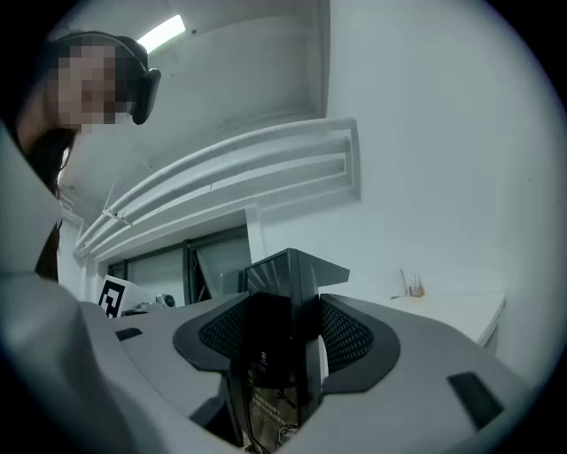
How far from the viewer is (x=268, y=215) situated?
116.3 centimetres

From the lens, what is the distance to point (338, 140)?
964 millimetres

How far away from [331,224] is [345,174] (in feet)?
1.895

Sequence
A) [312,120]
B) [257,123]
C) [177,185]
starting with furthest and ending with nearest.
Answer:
[257,123]
[177,185]
[312,120]

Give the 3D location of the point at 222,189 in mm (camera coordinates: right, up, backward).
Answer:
(-587, 369, -1190)

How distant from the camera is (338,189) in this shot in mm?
1168

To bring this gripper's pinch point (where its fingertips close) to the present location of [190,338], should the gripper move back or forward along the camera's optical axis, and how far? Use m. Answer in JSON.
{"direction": "back", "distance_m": 0.063}

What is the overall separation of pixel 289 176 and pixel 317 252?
753 mm

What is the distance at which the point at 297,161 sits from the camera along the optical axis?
115.4cm

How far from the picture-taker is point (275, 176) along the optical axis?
1.205 metres

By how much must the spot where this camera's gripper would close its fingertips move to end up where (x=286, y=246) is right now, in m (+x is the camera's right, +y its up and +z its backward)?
(0.026, -0.098, -0.936)

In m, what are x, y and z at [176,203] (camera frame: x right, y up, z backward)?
(-1.132, 0.256, -1.180)

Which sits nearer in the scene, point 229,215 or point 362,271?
point 362,271

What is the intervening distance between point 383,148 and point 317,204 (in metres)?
0.656

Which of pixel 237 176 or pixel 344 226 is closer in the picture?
pixel 344 226

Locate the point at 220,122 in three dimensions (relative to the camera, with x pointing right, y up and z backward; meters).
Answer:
(-0.908, 1.491, -1.506)

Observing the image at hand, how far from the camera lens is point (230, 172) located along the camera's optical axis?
39.95 inches

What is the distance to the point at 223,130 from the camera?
5.301 ft

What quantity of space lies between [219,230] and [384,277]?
1.623m

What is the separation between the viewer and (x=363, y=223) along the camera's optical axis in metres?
1.025

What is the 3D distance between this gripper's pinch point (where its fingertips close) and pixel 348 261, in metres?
0.988

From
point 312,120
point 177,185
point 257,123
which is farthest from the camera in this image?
point 257,123

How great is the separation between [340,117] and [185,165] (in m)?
1.217

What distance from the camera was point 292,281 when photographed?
0.095 m

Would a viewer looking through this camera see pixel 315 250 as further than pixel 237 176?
No

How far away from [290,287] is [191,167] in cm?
115.4

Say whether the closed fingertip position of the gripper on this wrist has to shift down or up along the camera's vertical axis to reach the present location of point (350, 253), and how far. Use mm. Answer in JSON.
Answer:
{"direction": "down", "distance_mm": 142}
